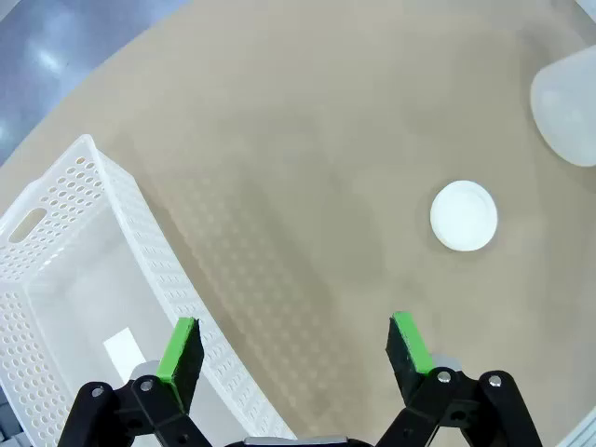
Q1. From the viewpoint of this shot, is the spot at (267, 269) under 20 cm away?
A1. Nope.

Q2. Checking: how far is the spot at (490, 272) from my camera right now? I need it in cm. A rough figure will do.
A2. 23

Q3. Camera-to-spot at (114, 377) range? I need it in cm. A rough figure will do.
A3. 26

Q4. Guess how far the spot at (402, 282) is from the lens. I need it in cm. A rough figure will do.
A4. 24

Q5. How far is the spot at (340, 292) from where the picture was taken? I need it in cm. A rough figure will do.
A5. 25

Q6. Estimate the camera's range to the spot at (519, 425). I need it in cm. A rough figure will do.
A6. 8

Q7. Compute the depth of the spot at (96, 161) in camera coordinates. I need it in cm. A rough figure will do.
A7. 20

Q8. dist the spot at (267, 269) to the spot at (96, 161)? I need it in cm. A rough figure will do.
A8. 15

